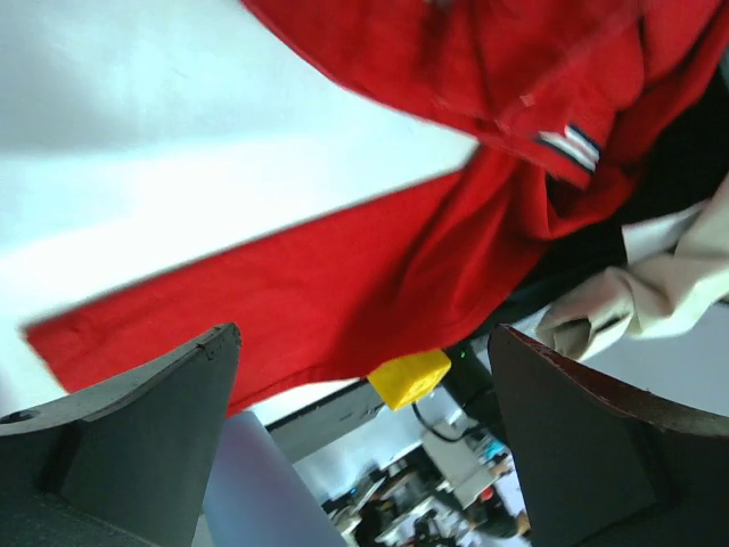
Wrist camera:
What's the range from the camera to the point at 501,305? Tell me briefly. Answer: Roughly 36.7 cm from the viewpoint.
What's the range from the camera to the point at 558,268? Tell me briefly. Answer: Roughly 35.0 cm from the viewpoint.
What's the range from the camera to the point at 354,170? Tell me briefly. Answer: Roughly 22.4 cm from the viewpoint.
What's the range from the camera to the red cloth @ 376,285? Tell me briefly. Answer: Roughly 32.7 cm from the viewpoint.
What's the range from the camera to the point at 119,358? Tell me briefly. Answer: Roughly 22.2 cm from the viewpoint.
